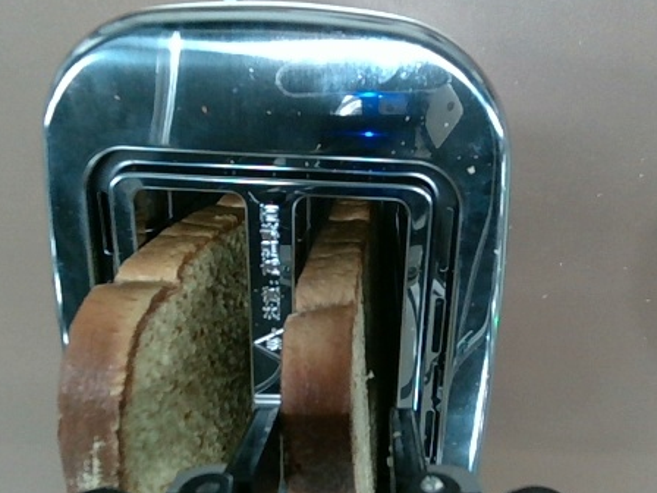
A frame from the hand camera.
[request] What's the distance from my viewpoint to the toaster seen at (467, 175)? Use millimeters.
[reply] Around 171 millimetres
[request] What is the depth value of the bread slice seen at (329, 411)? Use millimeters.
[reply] Around 150 millimetres
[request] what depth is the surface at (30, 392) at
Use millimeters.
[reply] Around 443 millimetres
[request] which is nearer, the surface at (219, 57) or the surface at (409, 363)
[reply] The surface at (219, 57)
